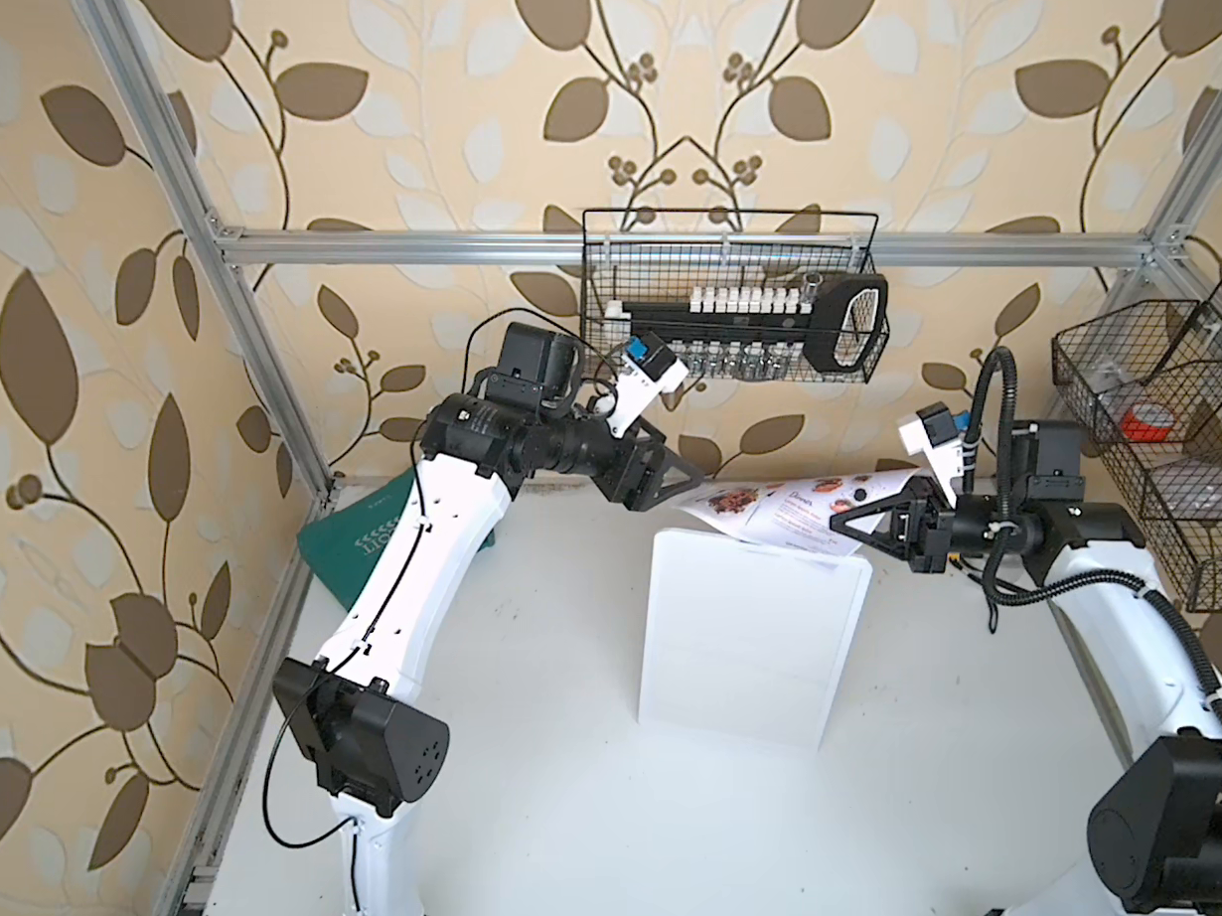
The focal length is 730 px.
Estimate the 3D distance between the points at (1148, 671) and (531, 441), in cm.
46.5
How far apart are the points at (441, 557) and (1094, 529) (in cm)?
51.2
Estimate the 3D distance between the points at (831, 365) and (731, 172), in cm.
25.9
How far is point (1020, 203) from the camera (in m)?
0.91
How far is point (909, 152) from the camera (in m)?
0.86
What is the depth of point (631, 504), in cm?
68.8
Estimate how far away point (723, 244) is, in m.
0.91
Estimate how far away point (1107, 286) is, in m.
0.99
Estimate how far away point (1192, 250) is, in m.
0.89
